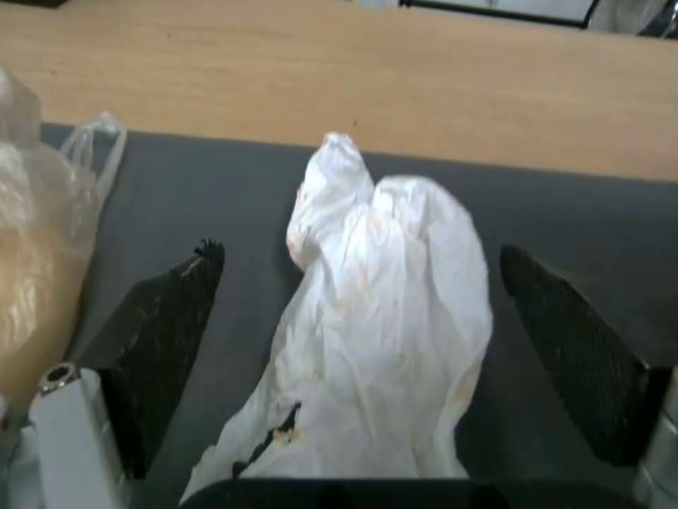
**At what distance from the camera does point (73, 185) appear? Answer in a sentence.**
Point (73, 185) appears at a camera distance of 4.5 inches.

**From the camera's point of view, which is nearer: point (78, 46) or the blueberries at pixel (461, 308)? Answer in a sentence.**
I'd need a view that shows the blueberries, and this one doesn't.

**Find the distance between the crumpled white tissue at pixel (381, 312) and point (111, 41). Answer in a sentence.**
The Euclidean distance from the crumpled white tissue at pixel (381, 312) to point (111, 41) measures 11.3 inches.

